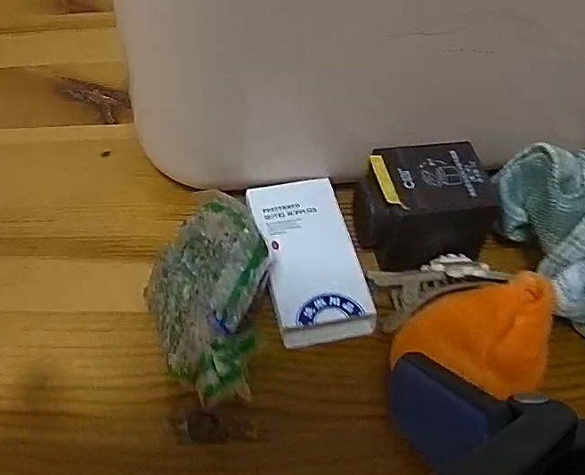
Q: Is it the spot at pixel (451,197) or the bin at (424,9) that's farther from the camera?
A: I think the spot at pixel (451,197).
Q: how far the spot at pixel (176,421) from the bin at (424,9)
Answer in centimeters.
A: That's roughly 14.2 cm.
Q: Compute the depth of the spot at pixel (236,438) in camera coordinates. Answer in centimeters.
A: Somewhere near 19.0 cm.
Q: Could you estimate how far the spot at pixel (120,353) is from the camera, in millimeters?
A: Estimated at 204 mm.
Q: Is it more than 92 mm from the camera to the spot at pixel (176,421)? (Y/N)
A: Y.
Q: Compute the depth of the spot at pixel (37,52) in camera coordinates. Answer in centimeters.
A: 30.4 cm or so.
